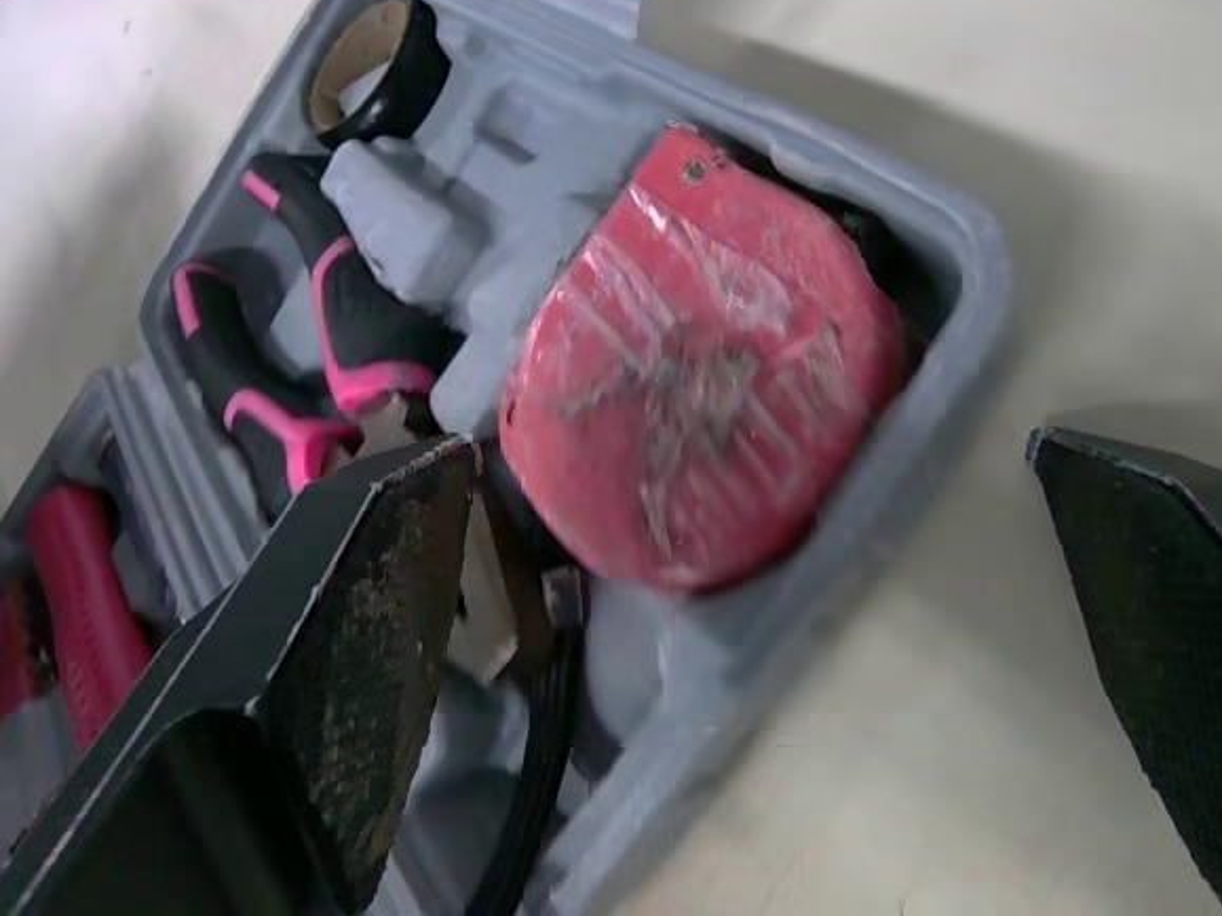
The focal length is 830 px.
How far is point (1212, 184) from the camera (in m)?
0.088
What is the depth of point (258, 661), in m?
0.057
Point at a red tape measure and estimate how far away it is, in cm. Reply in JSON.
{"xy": [695, 378], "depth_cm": 10.5}
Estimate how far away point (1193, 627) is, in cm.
6.9
